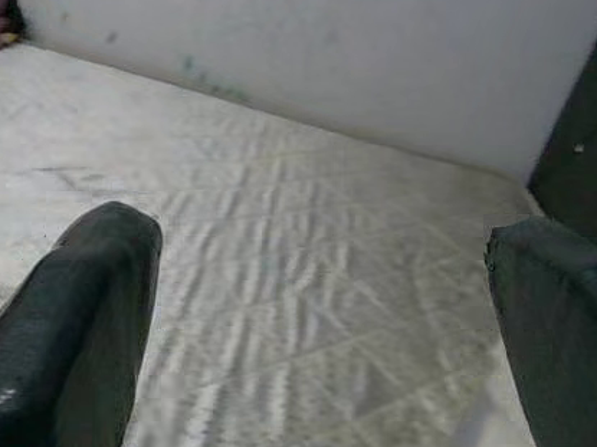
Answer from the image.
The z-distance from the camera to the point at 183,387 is 24 inches.
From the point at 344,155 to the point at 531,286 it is 47 inches.
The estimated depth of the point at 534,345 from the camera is 3 inches.
